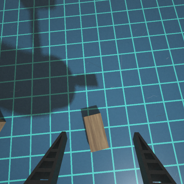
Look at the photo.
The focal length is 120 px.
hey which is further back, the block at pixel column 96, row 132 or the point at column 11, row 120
point at column 11, row 120
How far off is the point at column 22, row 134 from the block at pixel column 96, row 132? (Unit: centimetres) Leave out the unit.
13.6
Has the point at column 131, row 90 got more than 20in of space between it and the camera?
No
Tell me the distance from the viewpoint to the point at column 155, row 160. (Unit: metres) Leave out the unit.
0.097
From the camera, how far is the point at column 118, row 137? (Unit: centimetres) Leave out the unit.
21.6
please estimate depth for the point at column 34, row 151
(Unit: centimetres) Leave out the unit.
22.0
